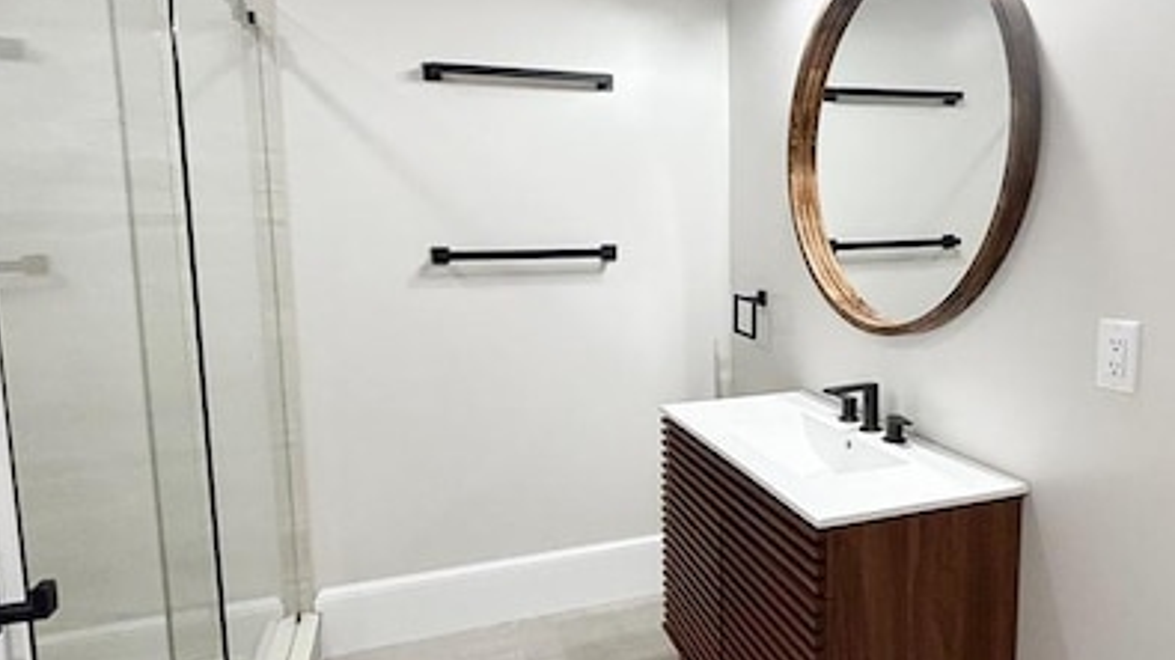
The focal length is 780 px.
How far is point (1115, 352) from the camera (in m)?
1.307
